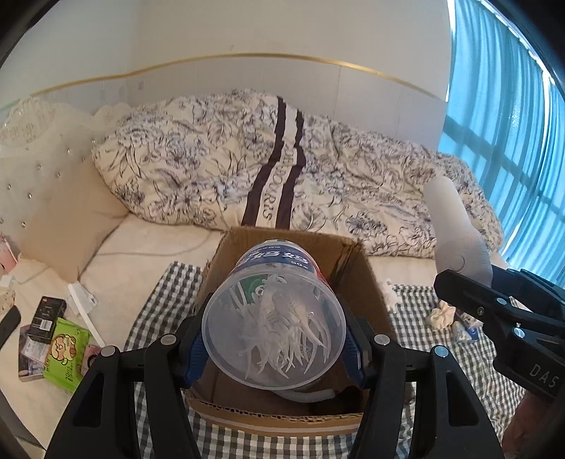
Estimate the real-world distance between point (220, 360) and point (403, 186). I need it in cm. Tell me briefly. I'd say 86.4 centimetres.
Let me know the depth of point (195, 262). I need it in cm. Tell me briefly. I'd estimate 48.0 centimetres.
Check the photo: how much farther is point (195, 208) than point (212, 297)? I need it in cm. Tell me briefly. About 45.1 centimetres further away.
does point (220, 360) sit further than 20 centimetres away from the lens no
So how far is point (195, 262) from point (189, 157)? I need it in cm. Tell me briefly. Approximately 35.5 centimetres.
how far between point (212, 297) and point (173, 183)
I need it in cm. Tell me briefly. Around 61.1 centimetres.
